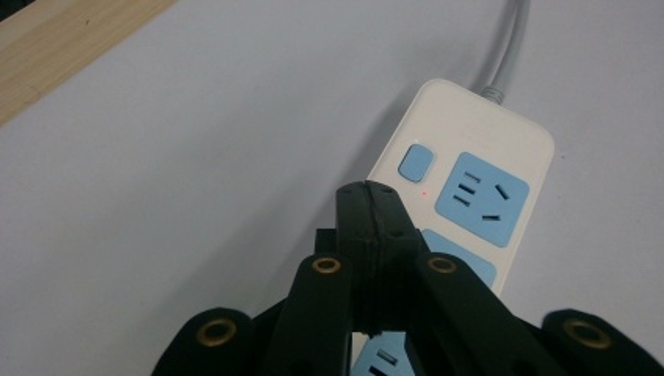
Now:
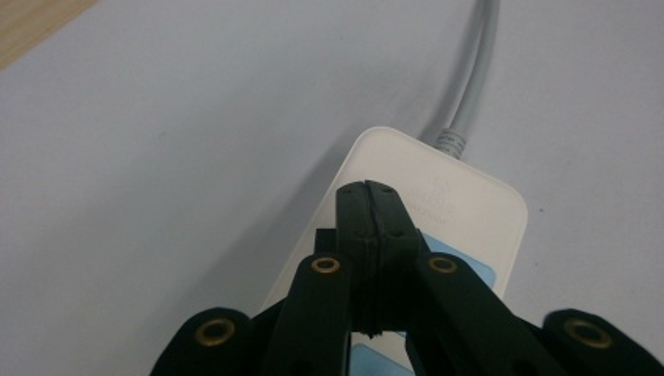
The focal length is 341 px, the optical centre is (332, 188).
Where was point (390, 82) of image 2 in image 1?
[439, 53]
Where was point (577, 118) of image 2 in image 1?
[595, 86]
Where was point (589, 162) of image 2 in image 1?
[605, 121]
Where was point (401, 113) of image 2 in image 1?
[448, 78]
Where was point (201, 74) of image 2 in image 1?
[286, 43]
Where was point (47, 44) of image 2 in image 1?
[165, 17]
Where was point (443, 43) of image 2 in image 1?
[483, 23]
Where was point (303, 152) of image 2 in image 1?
[369, 105]
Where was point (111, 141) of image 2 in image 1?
[218, 92]
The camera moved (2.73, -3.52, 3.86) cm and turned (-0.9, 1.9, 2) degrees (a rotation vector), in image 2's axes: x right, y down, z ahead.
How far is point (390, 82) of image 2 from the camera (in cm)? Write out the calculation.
Same point in image 1: (439, 53)
Lens distortion: small
Corrected for the turn = (439, 53) rotated by (0.9, -1.9, -2) degrees = (423, 45)
Shift in y = 45 - 82 = -37 px
Pixels from centre = 45 - 188 = -143 px
Depth = (focal length * move down - pixels from centre * move ahead) / shift = (341 * (-3.52) - (-143) * 3.86) / (-37) = (-1200.32 - (-551.98)) / (-37) = -648.34 / (-37) = 17.5 cm
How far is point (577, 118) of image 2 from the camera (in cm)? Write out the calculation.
Same point in image 1: (595, 86)
Lens distortion: small
Corrected for the turn = (595, 86) rotated by (0.9, -1.9, -2) degrees = (575, 74)
Shift in y = 74 - 118 = -44 px
Pixels from centre = 74 - 188 = -114 px
Depth = (focal length * move down - pixels from centre * move ahead) / shift = (341 * (-3.52) - (-114) * 3.86) / (-44) = (-1200.32 - (-440.04)) / (-44) = -760.28 / (-44) = 17.3 cm
